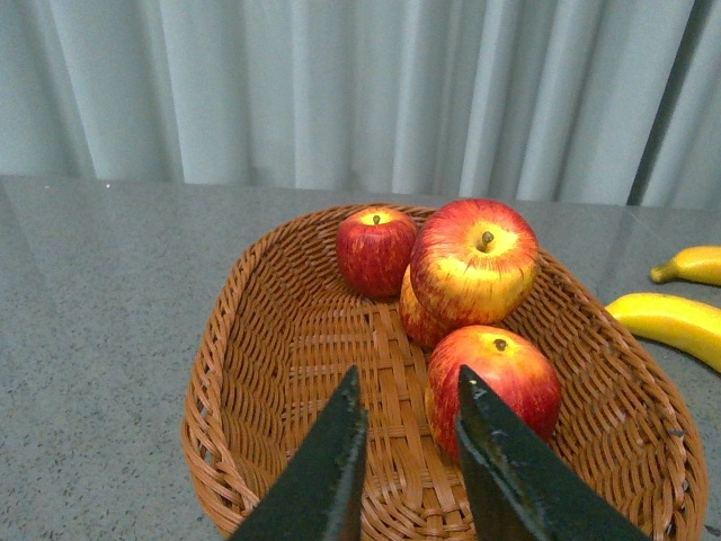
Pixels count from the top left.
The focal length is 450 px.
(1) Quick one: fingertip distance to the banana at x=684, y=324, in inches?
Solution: 13.3
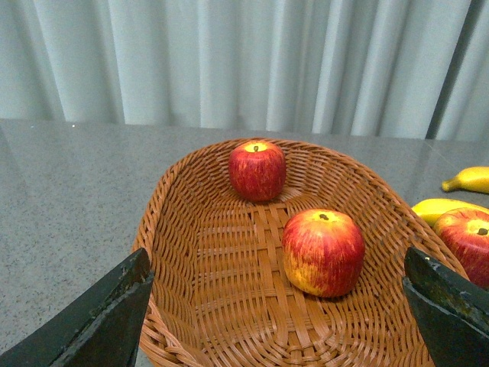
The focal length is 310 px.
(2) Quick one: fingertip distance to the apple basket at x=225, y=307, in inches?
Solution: 6.4
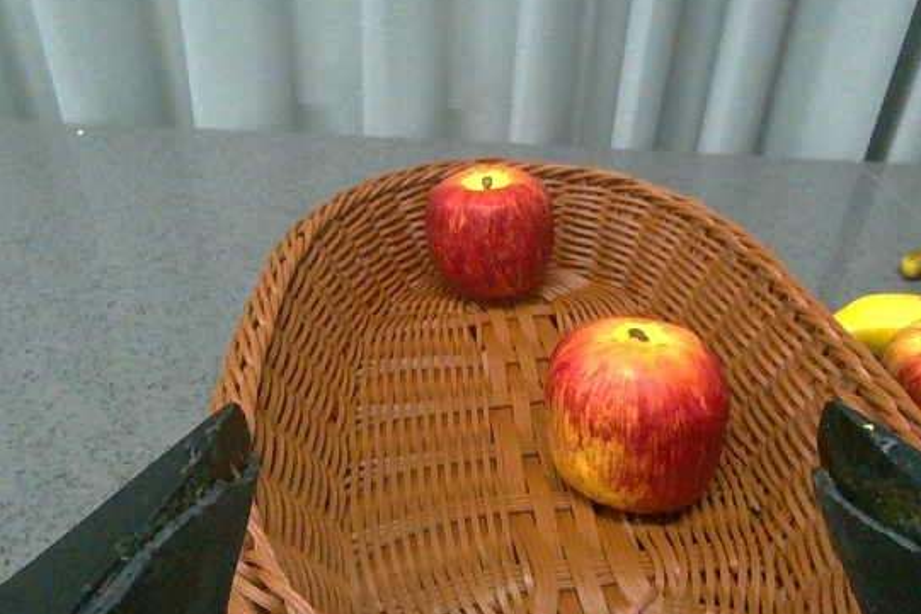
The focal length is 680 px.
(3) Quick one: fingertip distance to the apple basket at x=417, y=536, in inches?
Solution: 6.4
